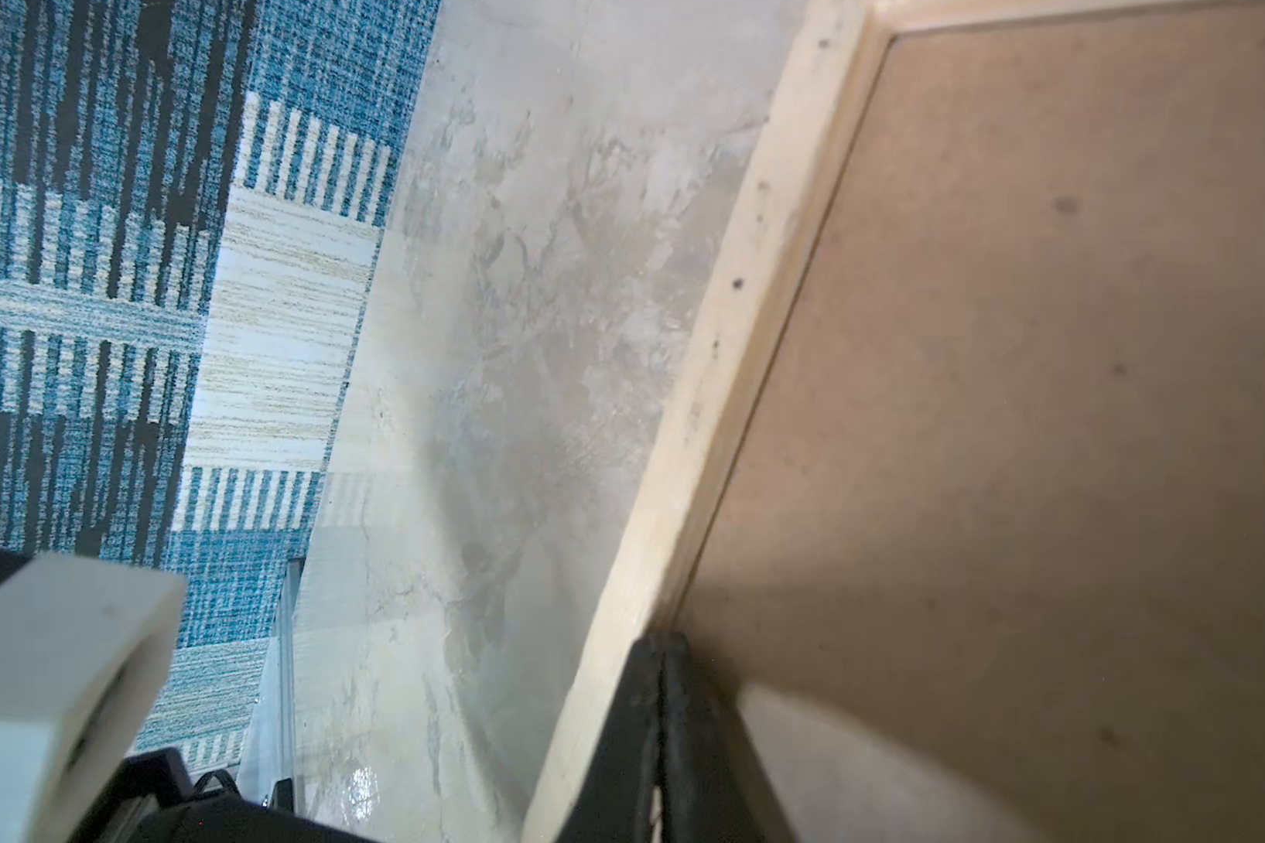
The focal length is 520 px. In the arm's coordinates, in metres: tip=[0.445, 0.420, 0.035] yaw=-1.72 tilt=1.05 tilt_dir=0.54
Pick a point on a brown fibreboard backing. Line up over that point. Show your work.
Brown fibreboard backing: pixel (1058, 544)
Going straight down, the gripper lands at: (710, 657)
Error right in the picture ≈ 0.061 m
Error up in the picture ≈ 0.021 m
Picture right, in the arm's axes = (cos(yaw), sin(yaw)) = (cos(-1.72), sin(-1.72)) = (-0.149, -0.989)
Picture up, in the arm's axes = (-sin(yaw), cos(yaw)) = (0.989, -0.149)
Move = error right × picture right + error up × picture up = 0.061 × (-0.149, -0.989) + 0.021 × (0.989, -0.149) = (0.012, -0.063) m
Goal = tip + move = (0.445, 0.420) + (0.012, -0.063) = (0.457, 0.357) m
Distance to move = √(0.012² + (-0.063)²) = 0.064 m
Lined up before the move (within 0.02 m)? 0.064 ≥ 0.02, so no
